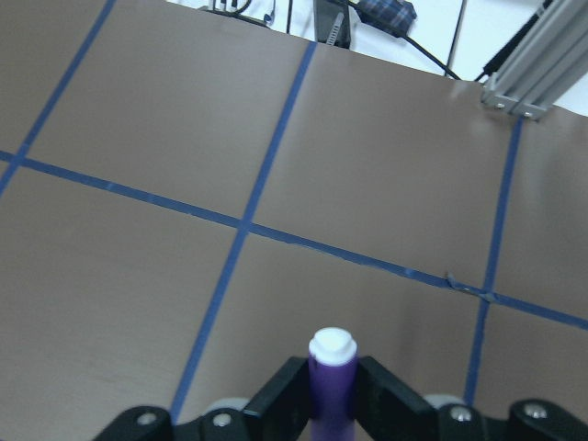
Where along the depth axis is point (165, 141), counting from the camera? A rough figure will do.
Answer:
17 in
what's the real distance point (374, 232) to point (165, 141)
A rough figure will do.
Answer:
9 in
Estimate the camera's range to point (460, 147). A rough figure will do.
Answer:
18 in
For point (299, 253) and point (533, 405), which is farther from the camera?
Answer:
point (299, 253)
